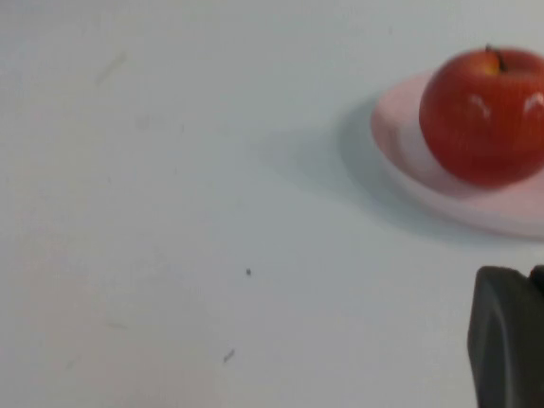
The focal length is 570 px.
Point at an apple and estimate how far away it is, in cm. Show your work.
Position in the image: (498, 107)
Endpoints: (466, 52), (528, 175)
Size in pixels = sqrt((528 - 466)^2 + (175 - 52)^2) = 138 px
True size ≈ 7.6 cm
Distance from the camera = focal length * true size / size in pixels = 570 * 7.6 / 138 = 31.4 cm
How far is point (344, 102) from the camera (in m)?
0.42
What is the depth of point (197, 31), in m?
0.53
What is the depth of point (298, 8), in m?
0.57
